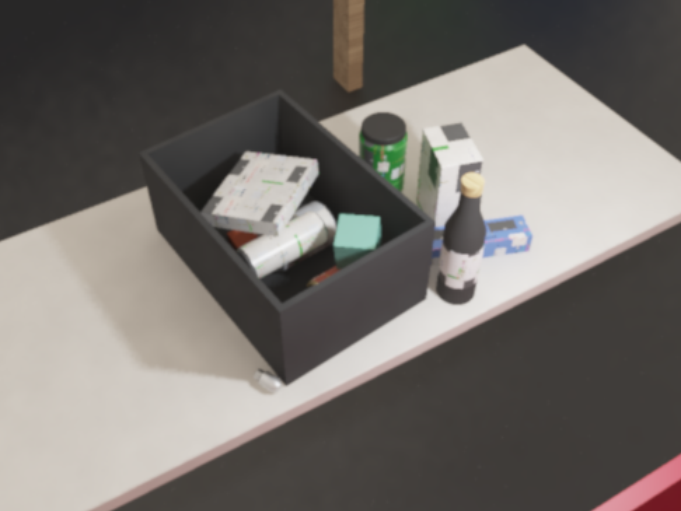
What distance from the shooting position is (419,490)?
1808mm

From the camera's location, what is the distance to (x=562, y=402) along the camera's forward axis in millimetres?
1958

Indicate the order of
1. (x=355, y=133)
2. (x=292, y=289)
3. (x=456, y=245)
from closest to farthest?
1. (x=456, y=245)
2. (x=292, y=289)
3. (x=355, y=133)

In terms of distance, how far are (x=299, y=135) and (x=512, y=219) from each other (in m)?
0.37

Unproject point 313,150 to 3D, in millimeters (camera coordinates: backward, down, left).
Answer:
(-1305, -170, 44)

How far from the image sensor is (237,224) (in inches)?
46.77

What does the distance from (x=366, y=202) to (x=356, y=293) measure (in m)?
0.19

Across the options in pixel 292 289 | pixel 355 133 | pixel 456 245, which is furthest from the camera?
pixel 355 133

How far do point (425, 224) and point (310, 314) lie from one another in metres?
0.20

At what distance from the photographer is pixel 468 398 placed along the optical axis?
6.445ft

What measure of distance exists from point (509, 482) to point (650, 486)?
0.96 meters

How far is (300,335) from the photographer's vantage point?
1.08m

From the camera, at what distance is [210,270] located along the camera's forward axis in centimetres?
118.8

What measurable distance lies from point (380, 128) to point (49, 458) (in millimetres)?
694

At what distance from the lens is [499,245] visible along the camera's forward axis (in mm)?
1286

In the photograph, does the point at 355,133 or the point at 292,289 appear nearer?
the point at 292,289

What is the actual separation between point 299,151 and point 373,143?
0.13m

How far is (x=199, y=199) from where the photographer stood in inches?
53.05

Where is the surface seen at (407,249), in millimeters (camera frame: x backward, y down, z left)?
(-1117, -8, -91)

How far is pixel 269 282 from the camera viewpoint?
49.81 inches

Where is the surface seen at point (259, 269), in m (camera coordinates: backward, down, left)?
(-1.158, 0.020, 0.115)

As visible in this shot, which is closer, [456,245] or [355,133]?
[456,245]

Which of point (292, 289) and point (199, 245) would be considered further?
point (292, 289)
